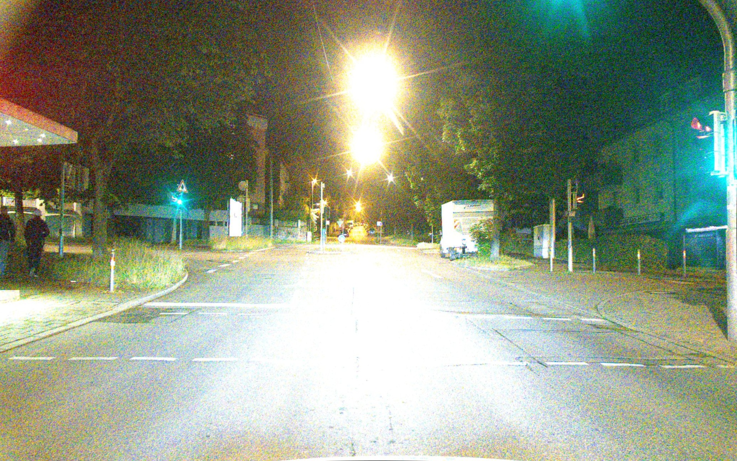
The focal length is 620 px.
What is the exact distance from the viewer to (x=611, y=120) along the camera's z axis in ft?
93.6

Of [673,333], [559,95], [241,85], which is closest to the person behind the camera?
[673,333]

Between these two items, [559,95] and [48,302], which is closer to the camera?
[48,302]

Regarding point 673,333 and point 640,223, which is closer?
point 673,333

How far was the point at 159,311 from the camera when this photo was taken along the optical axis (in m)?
11.6

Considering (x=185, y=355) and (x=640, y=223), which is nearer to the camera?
(x=185, y=355)

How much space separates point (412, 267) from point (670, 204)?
768 inches

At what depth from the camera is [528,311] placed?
12.5 meters

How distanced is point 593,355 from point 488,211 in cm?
2410

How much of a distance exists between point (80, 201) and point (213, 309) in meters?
39.0

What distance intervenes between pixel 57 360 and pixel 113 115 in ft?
36.1

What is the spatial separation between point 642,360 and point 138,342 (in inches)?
260

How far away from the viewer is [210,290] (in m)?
15.5

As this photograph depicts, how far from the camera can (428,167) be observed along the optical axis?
43361 millimetres

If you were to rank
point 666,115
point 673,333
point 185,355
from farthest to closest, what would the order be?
1. point 666,115
2. point 673,333
3. point 185,355

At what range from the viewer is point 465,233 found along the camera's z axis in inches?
1246

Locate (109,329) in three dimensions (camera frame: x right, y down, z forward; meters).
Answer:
(-4.12, 1.52, 9.62)

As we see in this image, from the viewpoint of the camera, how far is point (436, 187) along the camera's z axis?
140 ft

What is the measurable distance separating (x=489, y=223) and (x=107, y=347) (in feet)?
82.9

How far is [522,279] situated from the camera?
2062 cm

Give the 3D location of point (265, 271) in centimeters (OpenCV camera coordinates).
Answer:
(-386, 152, 2197)

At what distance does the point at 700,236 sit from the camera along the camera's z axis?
113 feet

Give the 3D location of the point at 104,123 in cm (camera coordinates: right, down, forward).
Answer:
(-737, -269, 1694)
